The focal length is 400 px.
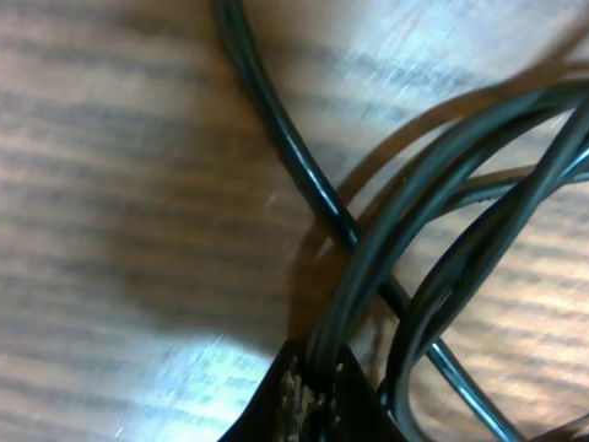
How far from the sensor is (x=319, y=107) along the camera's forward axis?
0.080 metres

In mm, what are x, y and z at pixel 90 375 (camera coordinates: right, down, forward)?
(-48, 36, 97)

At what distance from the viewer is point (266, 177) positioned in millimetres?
83

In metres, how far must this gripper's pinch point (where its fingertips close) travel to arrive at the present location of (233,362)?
0.020

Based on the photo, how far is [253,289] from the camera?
0.091 m

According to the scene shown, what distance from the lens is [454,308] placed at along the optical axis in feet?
0.288

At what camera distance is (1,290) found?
90mm

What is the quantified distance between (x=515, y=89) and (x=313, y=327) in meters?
0.069

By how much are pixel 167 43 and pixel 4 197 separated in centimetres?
4.5

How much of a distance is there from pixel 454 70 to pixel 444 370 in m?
0.070

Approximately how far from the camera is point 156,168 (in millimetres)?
82

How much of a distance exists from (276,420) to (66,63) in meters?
0.072

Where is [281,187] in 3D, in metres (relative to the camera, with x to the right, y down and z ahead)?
(-0.003, -0.007, 0.084)

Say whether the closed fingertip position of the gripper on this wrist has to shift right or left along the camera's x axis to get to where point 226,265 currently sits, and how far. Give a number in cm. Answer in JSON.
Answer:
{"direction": "left", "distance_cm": 2.1}

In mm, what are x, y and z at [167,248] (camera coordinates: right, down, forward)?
(-27, 6, 88)

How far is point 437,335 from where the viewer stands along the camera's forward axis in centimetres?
9.0

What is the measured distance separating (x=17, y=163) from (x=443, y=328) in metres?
0.096

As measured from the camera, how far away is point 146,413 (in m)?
0.101

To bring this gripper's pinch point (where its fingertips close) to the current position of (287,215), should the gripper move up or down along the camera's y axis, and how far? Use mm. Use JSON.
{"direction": "up", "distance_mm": 35}

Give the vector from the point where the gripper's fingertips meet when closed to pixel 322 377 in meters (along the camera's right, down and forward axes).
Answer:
(0.000, -0.001, -0.011)

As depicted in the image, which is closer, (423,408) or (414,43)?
(414,43)

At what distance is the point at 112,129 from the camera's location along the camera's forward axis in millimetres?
80
